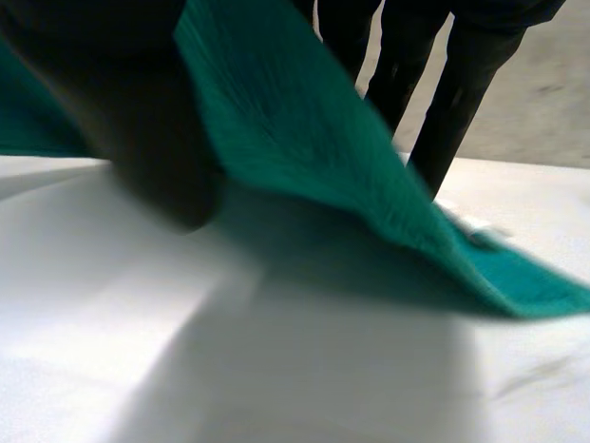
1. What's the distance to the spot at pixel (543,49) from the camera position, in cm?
51.9cm
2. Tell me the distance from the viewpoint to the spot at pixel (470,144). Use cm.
58.0cm
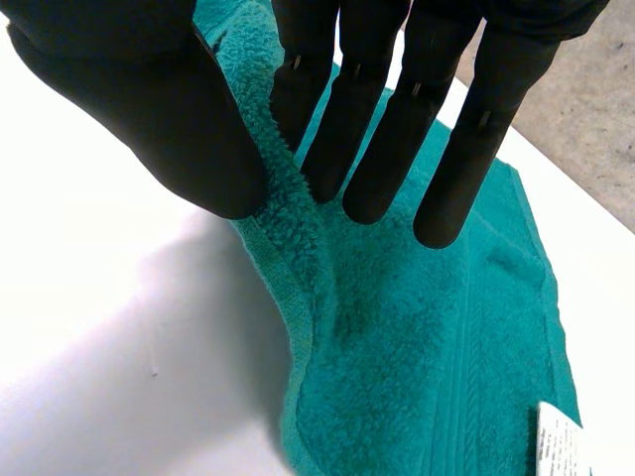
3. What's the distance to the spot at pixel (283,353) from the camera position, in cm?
15.7cm
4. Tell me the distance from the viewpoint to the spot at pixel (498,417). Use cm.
17.9cm
